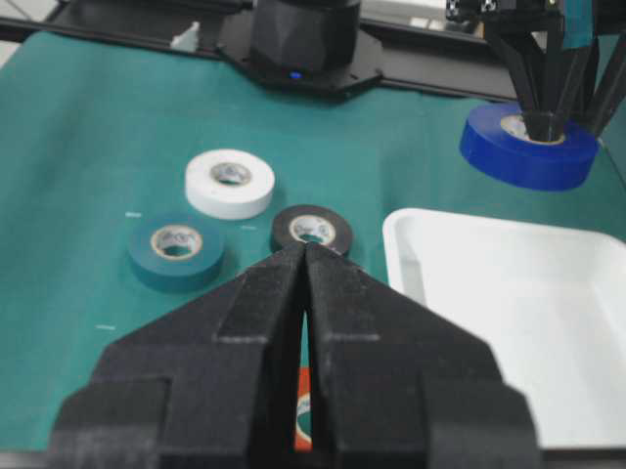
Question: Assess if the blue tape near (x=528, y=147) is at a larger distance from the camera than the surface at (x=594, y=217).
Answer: No

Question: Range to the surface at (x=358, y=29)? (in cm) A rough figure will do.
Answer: It's roughly 78 cm from the lens.

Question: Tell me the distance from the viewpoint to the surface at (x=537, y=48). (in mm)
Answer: Its depth is about 363 mm.

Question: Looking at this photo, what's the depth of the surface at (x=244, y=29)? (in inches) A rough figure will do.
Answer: Roughly 31 in.

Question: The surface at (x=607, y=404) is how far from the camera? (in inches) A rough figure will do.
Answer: I'd estimate 18 in.

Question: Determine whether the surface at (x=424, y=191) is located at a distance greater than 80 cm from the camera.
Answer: No

